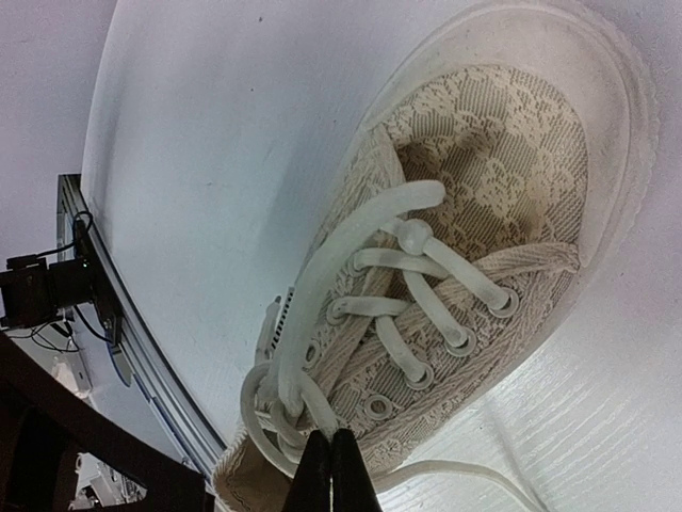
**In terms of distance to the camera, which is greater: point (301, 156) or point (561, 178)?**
point (301, 156)

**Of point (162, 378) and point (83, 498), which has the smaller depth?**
point (162, 378)

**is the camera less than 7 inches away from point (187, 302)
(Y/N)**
N

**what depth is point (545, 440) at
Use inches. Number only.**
5.1

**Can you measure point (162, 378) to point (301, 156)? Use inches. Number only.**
11.5

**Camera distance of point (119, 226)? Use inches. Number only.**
15.1

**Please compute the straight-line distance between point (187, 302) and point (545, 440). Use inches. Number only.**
11.0

